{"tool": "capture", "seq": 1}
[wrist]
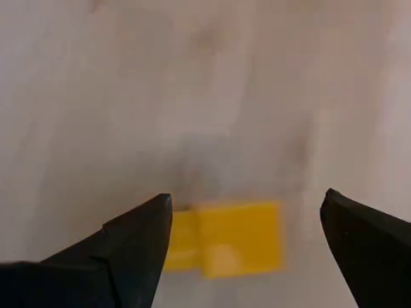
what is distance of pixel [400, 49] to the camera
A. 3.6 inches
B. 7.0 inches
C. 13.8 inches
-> B
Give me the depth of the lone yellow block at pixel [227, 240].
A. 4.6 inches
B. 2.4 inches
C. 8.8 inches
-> A
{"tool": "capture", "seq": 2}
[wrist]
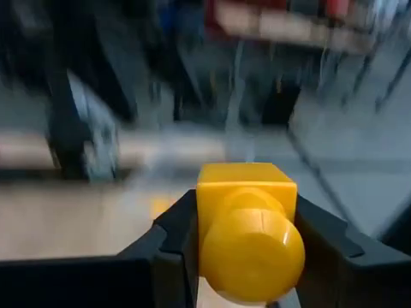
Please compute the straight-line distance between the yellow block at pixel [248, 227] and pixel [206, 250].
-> 0.5 inches.
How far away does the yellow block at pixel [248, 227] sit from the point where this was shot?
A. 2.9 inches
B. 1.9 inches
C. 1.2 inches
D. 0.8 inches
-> A
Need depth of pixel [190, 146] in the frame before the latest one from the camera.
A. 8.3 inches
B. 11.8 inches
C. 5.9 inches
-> C
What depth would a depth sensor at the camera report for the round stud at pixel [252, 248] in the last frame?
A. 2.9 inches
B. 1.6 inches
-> A
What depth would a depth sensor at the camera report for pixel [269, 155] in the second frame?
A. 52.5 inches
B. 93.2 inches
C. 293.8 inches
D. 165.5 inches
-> B
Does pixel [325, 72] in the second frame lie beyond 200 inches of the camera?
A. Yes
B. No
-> B
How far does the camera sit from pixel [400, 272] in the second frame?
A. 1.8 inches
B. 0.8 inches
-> A
